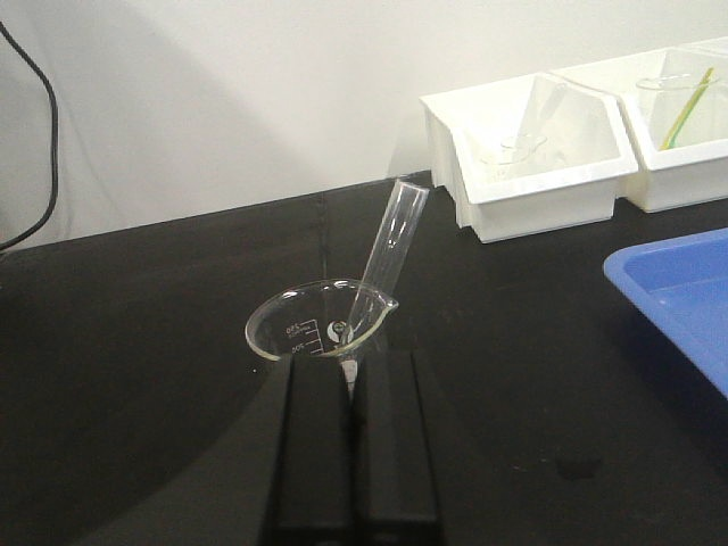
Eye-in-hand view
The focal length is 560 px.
From the lens, the spot at 294,176 is about 31 inches away.
From the spot at 381,404 to the spot at 167,428 it is 14 inches.
The scene depth at the spot at 85,199 is 31 inches.
The segment joining the spot at 228,521 and the spot at 294,176 has a length of 29 inches.
The estimated depth of the spot at 32,494 from the camera is 14 inches.
In camera coordinates, the spot at 361,81 has a depth of 29 inches.
The actual distance between the spot at 361,81 and the spot at 32,494 is close to 23 inches.
Between the spot at 381,404 and the spot at 167,428, the more distant from the lens is the spot at 167,428.
